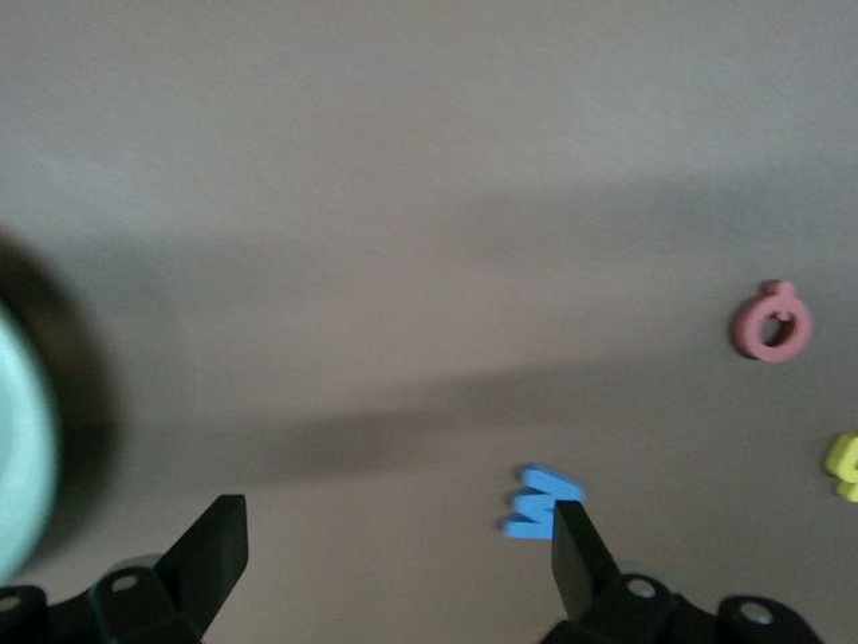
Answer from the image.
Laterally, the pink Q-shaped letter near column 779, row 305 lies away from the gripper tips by 17.5cm to the right.
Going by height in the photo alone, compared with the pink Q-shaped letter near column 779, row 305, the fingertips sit lower.
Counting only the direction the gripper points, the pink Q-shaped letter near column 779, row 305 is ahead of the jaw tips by 8.7cm.
